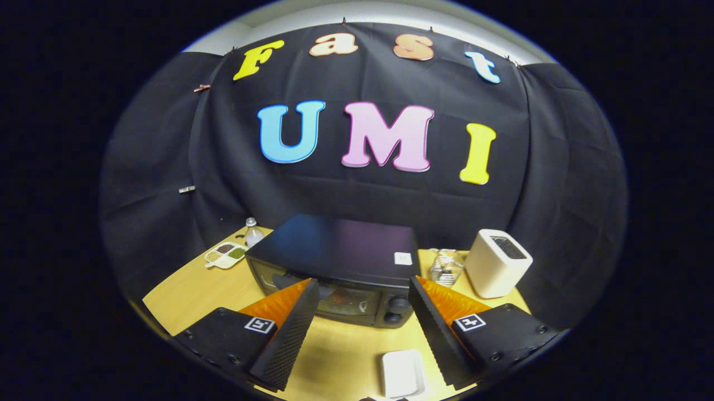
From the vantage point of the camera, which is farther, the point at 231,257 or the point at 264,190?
the point at 264,190

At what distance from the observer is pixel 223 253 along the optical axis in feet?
1.689

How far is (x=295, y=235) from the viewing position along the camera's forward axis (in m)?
0.376

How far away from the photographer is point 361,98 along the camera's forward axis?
24.42 inches

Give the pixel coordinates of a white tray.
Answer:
(403,371)

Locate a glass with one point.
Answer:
(446, 266)

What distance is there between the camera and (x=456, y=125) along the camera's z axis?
0.630 meters

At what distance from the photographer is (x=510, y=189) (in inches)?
27.60

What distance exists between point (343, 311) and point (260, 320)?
285 mm

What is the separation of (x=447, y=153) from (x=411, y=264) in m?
0.600

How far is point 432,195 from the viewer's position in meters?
0.737

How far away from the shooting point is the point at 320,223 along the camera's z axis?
1.454 feet

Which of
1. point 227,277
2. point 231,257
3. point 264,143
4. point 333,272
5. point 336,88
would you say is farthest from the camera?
point 264,143

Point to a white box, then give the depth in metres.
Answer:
(497, 263), 0.350 metres

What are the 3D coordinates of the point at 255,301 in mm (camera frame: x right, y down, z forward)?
(-279, 279, 356)

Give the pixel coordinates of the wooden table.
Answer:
(190, 290)

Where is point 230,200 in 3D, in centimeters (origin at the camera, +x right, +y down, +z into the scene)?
(-68.3, -4.2, 77.2)

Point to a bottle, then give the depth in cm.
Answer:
(254, 231), 47.1 cm

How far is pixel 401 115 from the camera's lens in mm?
637

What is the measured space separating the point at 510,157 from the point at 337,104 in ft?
2.802

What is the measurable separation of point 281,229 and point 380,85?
0.719 meters

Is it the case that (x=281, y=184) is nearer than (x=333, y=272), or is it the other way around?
(x=333, y=272)
